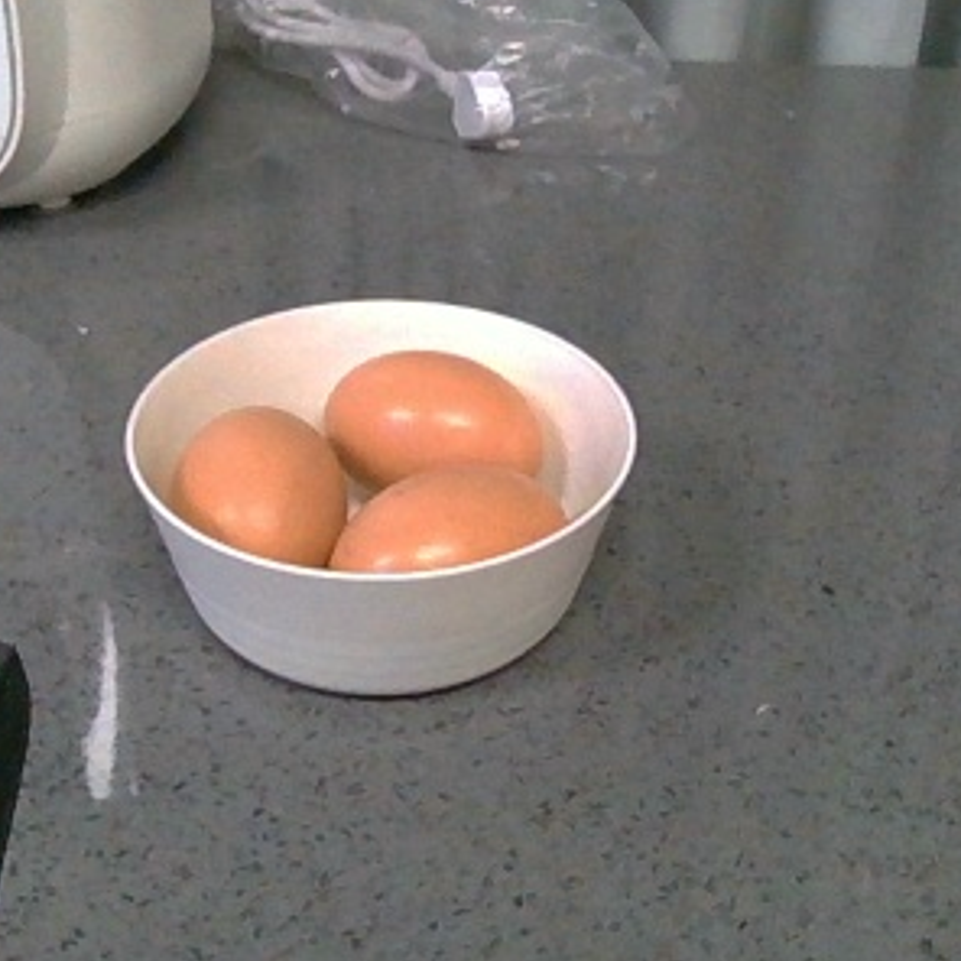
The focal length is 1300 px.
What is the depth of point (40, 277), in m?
0.474
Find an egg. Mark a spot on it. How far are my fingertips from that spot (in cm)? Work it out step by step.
Where the fingertips would meet: at (523, 676), depth ~ 10.0 cm
Egg: at (258, 482), depth ~ 29.2 cm
Forward = object depth - fingertip depth = 29.2 - 10.0 = 19.2 cm
Right of the fingertips ~ -4.5 cm
Down from the fingertips ~ -0.1 cm
Total distance = sqrt(forward**2 + right**2 + down**2) = sqrt(19.2**2 + (-4.5)**2 + (-0.1)**2) = 19.7 cm
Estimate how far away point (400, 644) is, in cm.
27.1
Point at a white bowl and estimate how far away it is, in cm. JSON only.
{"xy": [413, 631], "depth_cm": 26.8}
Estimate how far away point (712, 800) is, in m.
0.268
